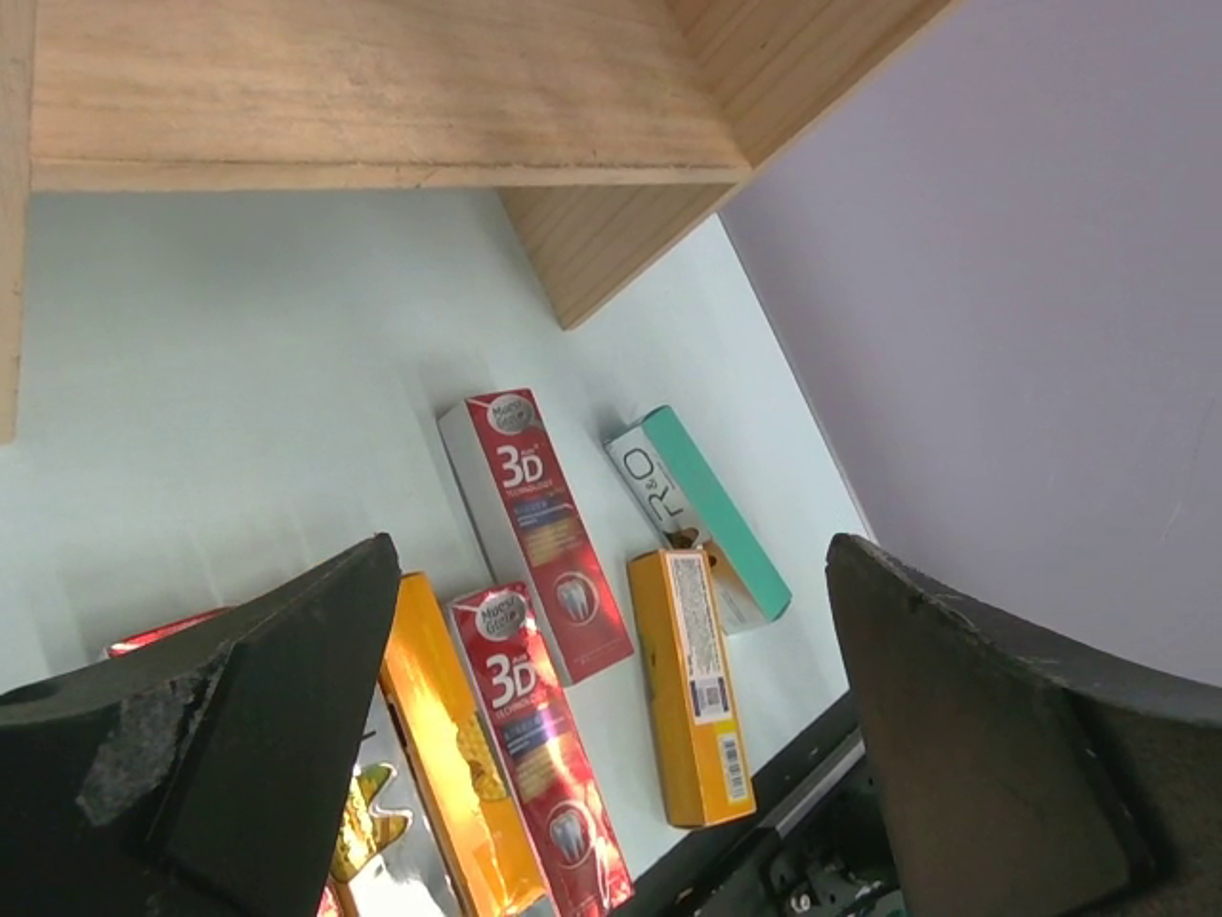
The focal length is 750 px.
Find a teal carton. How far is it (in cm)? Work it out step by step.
Position in the image: (690, 507)
Edges: (636, 424), (764, 623)
Span in the image = √((764 − 636)² + (623 − 424)²) = 237 px
True span ≈ 18.4 cm
Depth = focal length × true span ÷ span in the image = 750 × 18.4 ÷ 237 = 58.2 cm
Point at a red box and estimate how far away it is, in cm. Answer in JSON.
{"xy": [524, 705], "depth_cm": 43.6}
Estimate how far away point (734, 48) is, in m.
0.449
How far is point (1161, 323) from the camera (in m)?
0.639
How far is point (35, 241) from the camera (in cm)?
39.3
